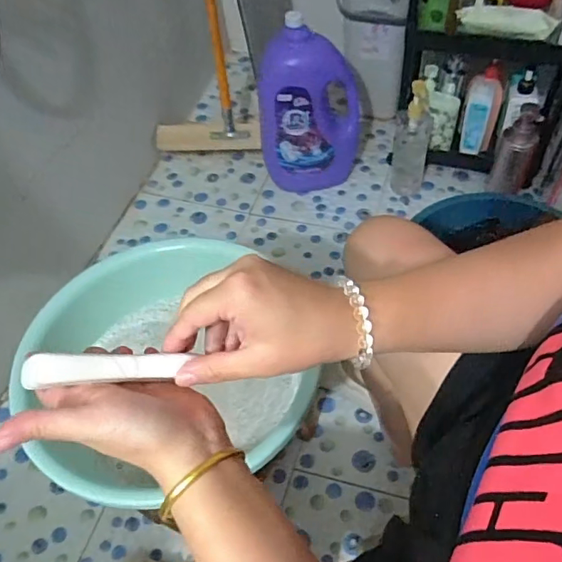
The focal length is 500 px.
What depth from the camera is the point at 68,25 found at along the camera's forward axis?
1.16 meters

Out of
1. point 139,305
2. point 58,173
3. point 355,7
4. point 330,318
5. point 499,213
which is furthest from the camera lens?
point 355,7

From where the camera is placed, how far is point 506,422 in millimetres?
238

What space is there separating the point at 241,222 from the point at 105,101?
41.6cm

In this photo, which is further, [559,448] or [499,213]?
[499,213]

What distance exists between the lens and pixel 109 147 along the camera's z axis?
1.32m

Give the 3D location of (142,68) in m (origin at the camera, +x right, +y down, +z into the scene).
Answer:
(-0.321, -0.490, 1.361)

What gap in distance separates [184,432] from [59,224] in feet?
3.10

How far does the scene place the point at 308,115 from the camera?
113.6 cm

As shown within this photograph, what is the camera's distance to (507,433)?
0.23 meters

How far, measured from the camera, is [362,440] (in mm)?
851

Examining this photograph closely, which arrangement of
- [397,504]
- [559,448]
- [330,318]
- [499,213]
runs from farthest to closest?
[499,213] → [397,504] → [330,318] → [559,448]

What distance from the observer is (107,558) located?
2.550 feet

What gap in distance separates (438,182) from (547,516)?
118.0cm

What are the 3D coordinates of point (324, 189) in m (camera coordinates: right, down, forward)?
(0.116, -0.210, 1.279)

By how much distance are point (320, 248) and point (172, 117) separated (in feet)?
1.93

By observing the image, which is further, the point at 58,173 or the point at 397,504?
the point at 58,173

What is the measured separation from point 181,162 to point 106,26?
1.020ft

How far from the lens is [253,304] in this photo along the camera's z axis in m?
0.28

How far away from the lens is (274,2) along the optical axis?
1436mm

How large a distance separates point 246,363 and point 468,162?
45.61 inches

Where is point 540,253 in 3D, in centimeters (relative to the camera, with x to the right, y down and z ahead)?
(17.6, -1.6, 32.7)

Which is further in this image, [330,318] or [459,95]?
[459,95]
